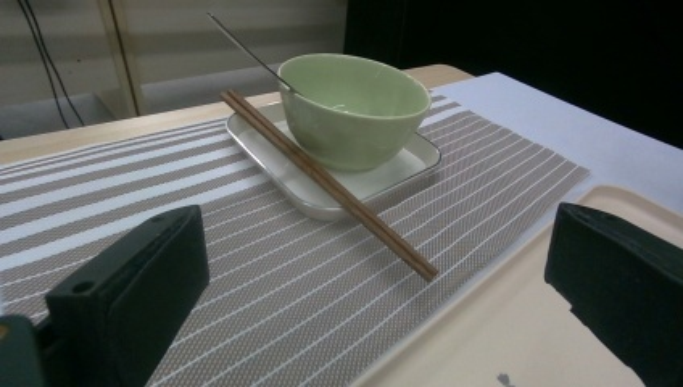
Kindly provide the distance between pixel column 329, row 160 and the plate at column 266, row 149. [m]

0.064 m

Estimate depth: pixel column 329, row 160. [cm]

27.4 cm

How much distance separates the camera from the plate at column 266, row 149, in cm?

30.3 cm

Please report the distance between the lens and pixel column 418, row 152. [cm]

32.4 cm

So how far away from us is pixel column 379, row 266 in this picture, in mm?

224 mm

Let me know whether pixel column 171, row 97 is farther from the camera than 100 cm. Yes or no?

Yes

